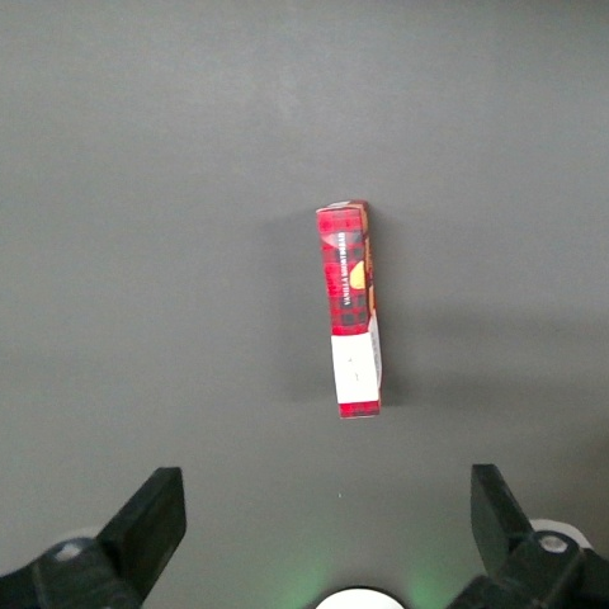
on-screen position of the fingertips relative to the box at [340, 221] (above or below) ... below
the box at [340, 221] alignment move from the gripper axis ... 0.004 m left, then 0.085 m up
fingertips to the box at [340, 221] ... 0.316 m
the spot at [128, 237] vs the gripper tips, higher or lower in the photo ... higher
